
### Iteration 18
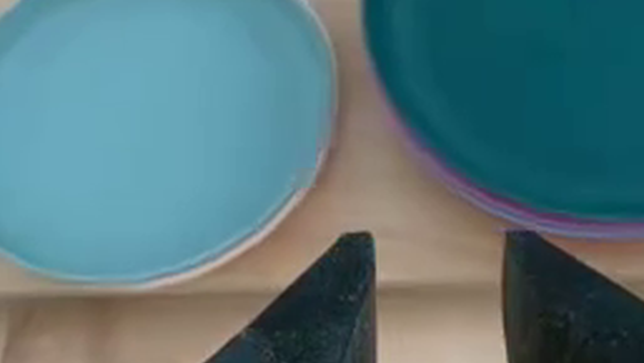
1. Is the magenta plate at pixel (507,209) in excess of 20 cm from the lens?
yes
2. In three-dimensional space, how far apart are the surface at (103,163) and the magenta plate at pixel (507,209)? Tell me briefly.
Roughly 20.0 cm in a straight line.
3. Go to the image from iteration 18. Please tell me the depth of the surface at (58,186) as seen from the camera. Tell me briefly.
The depth is 40.1 cm.
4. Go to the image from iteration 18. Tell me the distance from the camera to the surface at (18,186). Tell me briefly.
I'd say 40.0 cm.

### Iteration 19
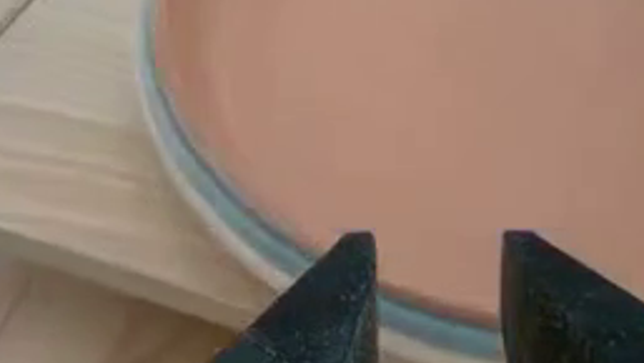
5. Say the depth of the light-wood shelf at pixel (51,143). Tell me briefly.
20.2 cm.
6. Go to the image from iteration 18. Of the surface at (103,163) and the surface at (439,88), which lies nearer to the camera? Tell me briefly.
The surface at (439,88), by the look of it.
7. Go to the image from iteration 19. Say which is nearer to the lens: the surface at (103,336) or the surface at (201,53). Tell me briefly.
The surface at (201,53) is closer to the camera.
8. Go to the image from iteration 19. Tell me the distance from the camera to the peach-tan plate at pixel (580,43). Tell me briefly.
Estimated at 20.1 cm.
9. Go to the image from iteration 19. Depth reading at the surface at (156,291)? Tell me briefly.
About 18.5 cm from the camera.
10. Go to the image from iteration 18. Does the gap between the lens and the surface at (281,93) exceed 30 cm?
yes
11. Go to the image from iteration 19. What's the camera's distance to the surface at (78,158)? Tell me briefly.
Estimated at 20.0 cm.
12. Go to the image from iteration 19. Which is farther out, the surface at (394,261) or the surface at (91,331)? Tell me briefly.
The more distant is the surface at (91,331).
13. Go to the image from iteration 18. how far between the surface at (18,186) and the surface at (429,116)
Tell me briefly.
Around 20.1 cm, point to point.
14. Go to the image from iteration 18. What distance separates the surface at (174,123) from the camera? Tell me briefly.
It's roughly 41.3 cm from the lens.
